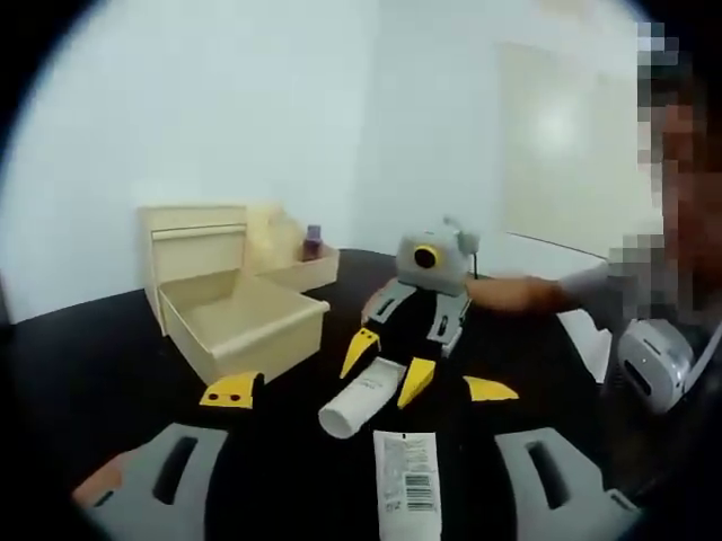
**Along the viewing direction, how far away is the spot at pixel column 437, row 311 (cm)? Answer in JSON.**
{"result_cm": 23.6}

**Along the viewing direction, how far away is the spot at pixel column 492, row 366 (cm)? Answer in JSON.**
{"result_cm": 23.4}

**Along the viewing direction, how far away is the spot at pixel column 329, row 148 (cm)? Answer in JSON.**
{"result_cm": 66.4}

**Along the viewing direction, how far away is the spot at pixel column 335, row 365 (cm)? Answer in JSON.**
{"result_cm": 22.3}

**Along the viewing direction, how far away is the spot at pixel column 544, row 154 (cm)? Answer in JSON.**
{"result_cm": 51.7}

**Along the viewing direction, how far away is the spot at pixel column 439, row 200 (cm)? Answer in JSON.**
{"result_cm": 71.9}

